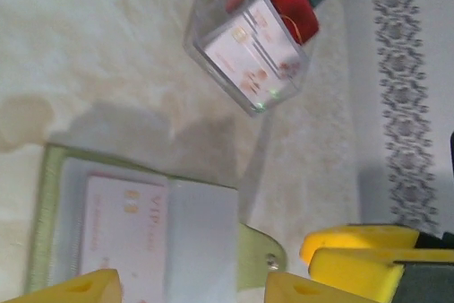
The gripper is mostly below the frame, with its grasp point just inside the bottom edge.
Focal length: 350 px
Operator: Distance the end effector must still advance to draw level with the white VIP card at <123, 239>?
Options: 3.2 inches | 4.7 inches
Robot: 3.2 inches
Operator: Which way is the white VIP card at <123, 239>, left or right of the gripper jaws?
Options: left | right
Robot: left
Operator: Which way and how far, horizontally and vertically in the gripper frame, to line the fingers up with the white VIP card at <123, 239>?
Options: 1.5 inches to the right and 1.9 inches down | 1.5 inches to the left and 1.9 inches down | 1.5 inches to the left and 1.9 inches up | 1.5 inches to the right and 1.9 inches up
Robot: 1.5 inches to the left and 1.9 inches down
